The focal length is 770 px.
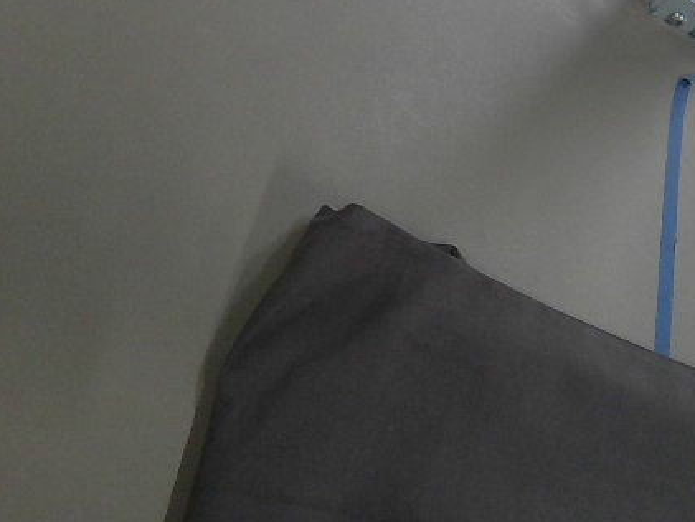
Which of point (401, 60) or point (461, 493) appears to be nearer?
point (461, 493)

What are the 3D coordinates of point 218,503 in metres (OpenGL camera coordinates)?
(-0.041, -0.078, -0.254)

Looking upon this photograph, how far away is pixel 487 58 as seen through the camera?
14.16 inches

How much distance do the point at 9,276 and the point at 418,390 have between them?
0.484 feet

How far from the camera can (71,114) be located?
27.2 centimetres

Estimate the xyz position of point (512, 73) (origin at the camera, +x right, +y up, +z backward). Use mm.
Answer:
(80, 91, -364)

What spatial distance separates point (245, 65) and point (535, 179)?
142 mm

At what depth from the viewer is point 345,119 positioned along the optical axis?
12.51 inches

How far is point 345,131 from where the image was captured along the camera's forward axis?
0.32 m

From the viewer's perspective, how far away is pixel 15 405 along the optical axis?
24.2 centimetres

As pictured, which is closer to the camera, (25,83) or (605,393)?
(25,83)

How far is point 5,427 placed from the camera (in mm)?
239

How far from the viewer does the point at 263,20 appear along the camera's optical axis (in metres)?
0.31

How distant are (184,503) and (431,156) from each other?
0.17 m

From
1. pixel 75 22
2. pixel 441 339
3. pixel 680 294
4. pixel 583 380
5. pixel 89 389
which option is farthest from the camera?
pixel 680 294

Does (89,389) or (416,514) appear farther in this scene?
(416,514)

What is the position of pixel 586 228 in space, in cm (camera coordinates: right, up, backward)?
(11.4, 1.5, -35.7)

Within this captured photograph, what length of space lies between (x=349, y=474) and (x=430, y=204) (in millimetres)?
116

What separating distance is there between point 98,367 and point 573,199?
22.3cm

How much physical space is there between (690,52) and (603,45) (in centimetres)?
6.5

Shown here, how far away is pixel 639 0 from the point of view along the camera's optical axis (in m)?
0.41

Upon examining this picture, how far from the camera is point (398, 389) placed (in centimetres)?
29.3

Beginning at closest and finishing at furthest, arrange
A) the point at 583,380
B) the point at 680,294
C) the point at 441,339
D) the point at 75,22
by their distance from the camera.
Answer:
1. the point at 75,22
2. the point at 441,339
3. the point at 583,380
4. the point at 680,294
